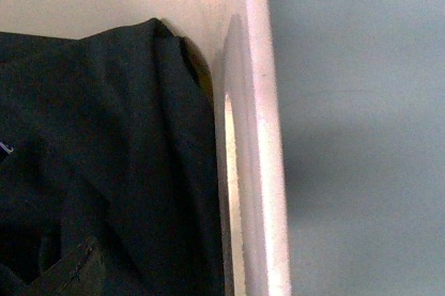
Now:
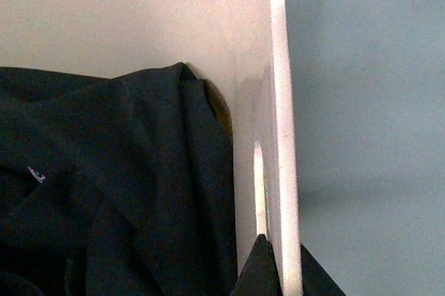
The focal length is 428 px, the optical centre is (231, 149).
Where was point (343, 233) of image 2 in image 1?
[320, 155]
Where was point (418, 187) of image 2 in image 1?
[407, 100]
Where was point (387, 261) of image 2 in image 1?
[371, 186]
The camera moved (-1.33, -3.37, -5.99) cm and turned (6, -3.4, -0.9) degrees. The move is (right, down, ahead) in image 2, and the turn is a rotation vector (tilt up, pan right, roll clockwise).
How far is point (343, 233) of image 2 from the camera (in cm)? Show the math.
Match in image 1: (320, 155)
Lens distortion: small
With the camera's turn undone = (320, 155) rotated by (-6, 3.4, 0.9) degrees = (347, 202)
Disparity in y = 202 - 233 = -31 px
Pixels from centre = 202 - 149 = 53 px
Depth = (focal length * move down - pixels from centre * move ahead) / disparity = (428 * (-3.37) - 53 * (-5.99)) / (-31) = (-1442.36 - (-317.47)) / (-31) = -1124.89 / (-31) = 36.3 cm
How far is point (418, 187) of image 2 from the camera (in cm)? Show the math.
Match in image 1: (407, 100)
Lens distortion: small
With the camera's turn undone = (407, 100) rotated by (-6, 3.4, 0.9) degrees = (437, 147)
Disparity in y = 147 - 187 = -40 px
Pixels from centre = 147 - 149 = -2 px
Depth = (focal length * move down - pixels from centre * move ahead) / disparity = (428 * (-3.37) - (-2) * (-5.99)) / (-40) = (-1442.36 - 11.98) / (-40) = -1454.34 / (-40) = 36.4 cm
